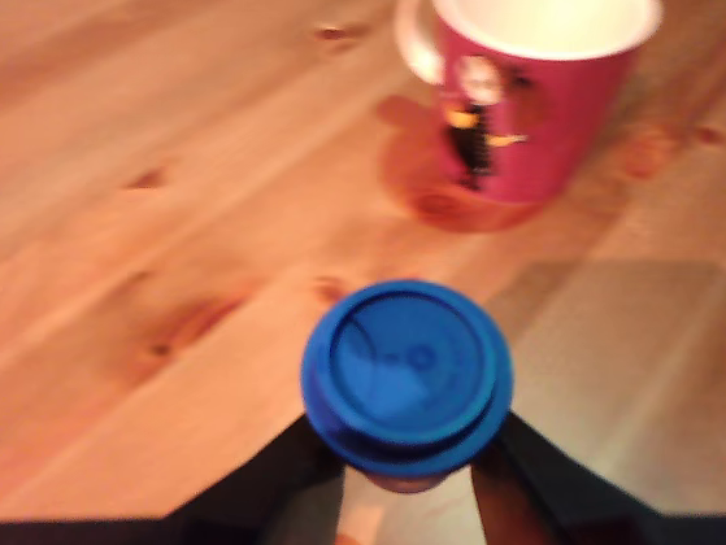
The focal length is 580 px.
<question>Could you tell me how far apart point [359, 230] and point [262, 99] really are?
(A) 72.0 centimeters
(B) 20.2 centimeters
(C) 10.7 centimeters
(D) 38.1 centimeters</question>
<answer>C</answer>
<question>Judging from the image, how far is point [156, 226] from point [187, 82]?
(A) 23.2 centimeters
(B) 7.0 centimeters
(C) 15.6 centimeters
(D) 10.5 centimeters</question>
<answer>D</answer>
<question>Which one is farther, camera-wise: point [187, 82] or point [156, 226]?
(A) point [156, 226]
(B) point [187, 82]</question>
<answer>B</answer>
